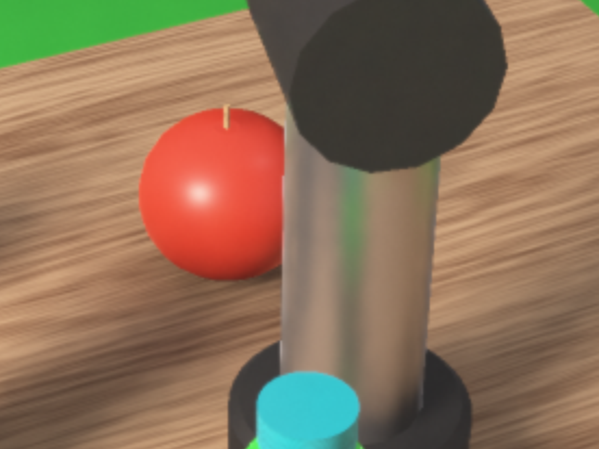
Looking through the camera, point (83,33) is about 103.7 inches away.
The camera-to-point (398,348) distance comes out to 27.1 inches.
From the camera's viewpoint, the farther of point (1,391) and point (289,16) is point (1,391).
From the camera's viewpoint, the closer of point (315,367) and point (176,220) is point (315,367).
